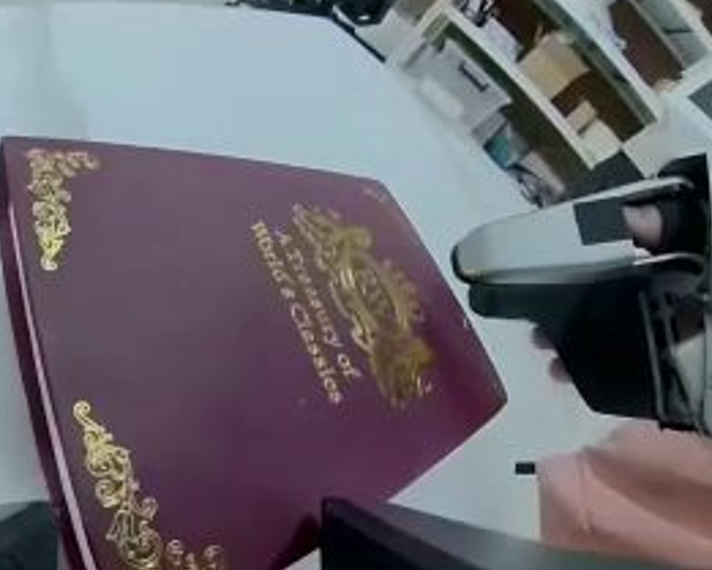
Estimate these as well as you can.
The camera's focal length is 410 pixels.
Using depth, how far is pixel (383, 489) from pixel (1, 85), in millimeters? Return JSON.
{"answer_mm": 267}
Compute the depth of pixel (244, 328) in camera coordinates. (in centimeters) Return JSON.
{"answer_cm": 11.0}
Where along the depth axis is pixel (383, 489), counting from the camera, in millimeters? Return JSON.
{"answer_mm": 121}
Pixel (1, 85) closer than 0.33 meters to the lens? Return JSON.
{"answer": true}
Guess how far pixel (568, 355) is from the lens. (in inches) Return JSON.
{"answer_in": 8.3}
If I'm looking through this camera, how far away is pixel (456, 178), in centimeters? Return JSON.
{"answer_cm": 61.7}
